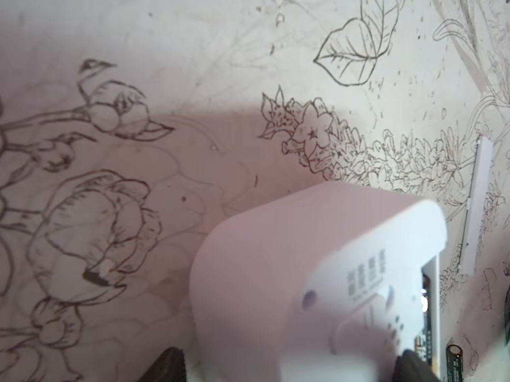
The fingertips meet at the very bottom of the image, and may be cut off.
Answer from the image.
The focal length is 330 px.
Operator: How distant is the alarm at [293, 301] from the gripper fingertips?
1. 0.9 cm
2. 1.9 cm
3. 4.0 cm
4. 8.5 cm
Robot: 3. 4.0 cm
